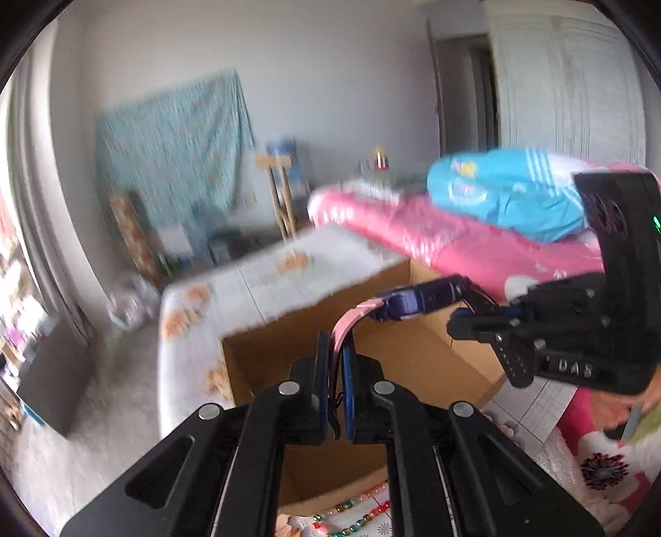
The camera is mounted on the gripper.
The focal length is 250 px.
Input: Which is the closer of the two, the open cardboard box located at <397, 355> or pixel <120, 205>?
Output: the open cardboard box located at <397, 355>
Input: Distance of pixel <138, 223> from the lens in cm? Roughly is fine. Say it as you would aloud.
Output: one hundred forty-seven centimetres
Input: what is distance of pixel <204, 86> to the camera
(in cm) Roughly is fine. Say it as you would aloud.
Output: one hundred thirty-four centimetres
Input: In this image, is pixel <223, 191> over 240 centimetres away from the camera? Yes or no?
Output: no
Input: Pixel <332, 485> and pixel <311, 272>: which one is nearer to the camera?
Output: pixel <332, 485>
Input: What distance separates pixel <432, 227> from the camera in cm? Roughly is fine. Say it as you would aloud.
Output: sixty-five centimetres
